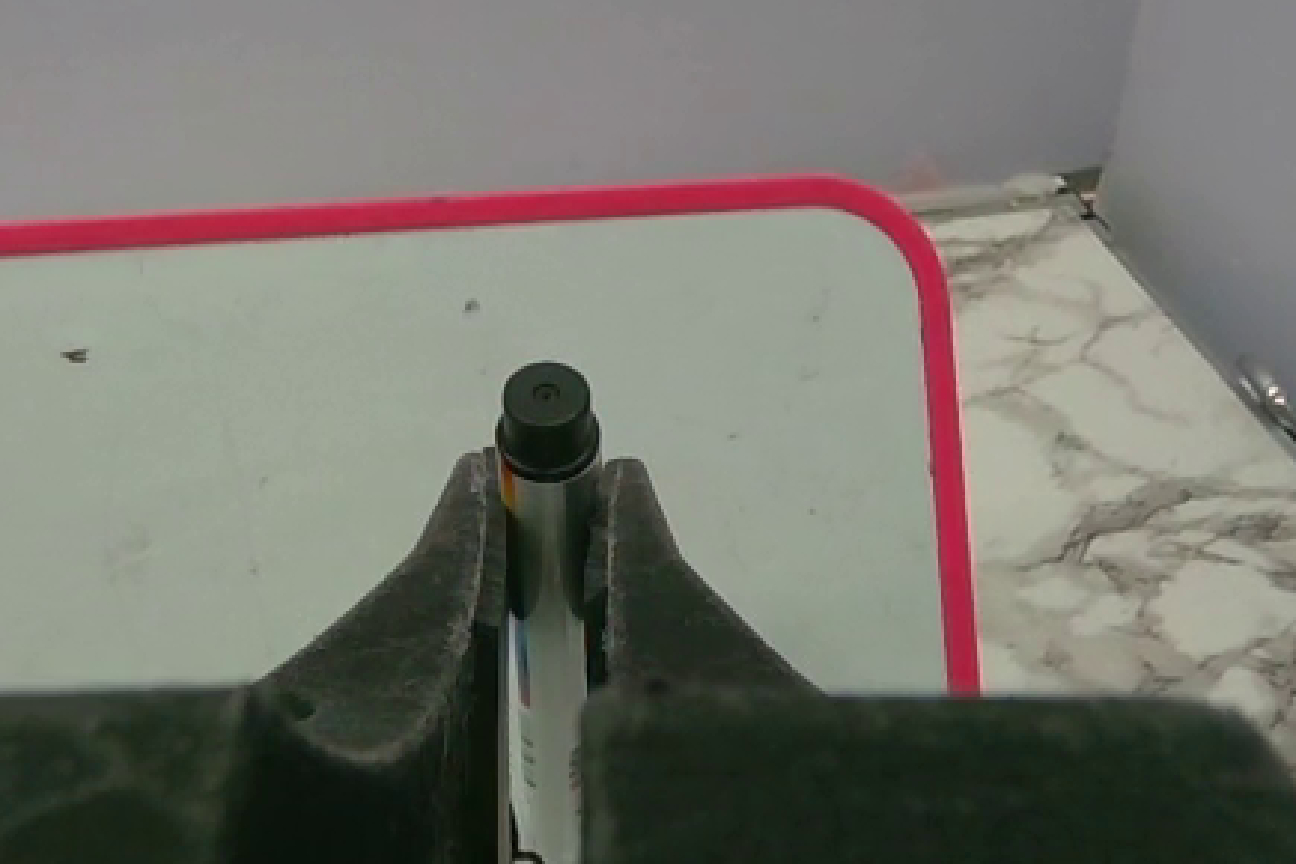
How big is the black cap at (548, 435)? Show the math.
True size ≈ 1.1 cm
Edge pixels: (548, 364), (548, 478)
Apparent size = 478 - 364 = 114 px
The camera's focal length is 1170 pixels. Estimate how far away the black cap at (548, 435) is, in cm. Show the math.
Depth = focal length × true size / apparent size = 1170 × 1.1 / 114 = 11.3 cm
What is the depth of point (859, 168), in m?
0.662
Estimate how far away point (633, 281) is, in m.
0.213
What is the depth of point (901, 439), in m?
0.212
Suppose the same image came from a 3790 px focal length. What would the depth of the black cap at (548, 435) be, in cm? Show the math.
Depth = focal length × true size / apparent size = 3790 × 1.1 / 114 = 36.6 cm
